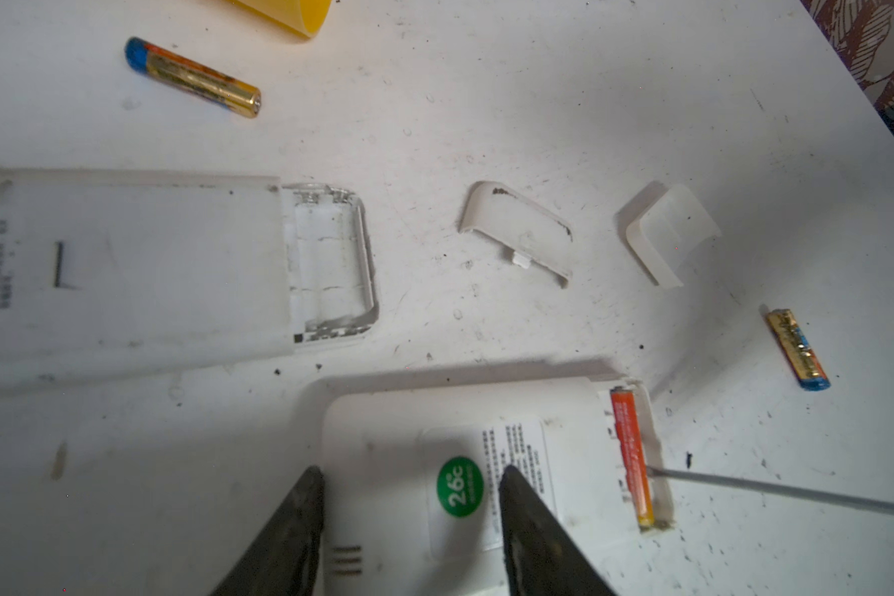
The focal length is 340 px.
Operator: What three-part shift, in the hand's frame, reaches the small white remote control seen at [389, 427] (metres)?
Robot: 0.01 meters to the left, 0.01 meters up and 0.01 meters forward
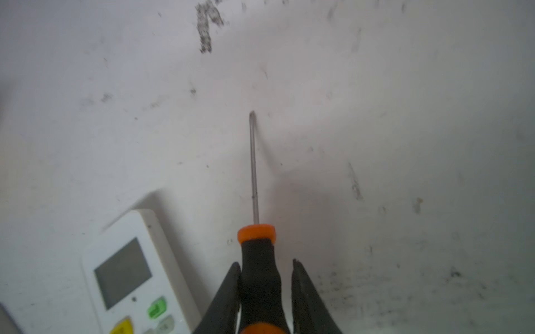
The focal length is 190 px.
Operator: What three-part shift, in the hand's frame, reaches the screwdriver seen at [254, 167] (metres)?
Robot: 0.01 meters to the left, 0.03 meters up and 0.05 meters forward
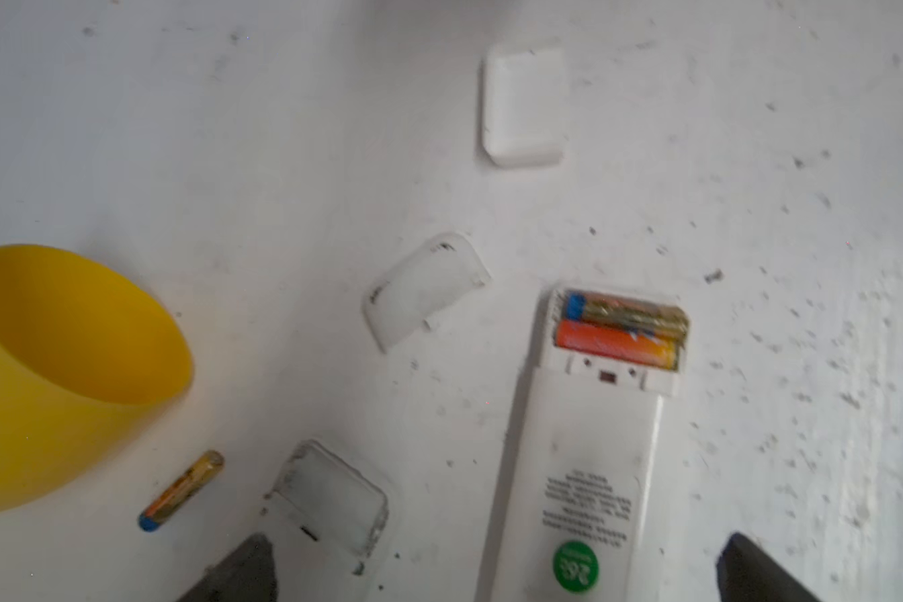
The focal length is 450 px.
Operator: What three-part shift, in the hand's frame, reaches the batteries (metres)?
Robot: 0.05 meters to the right, 0.00 meters up and 0.08 meters forward
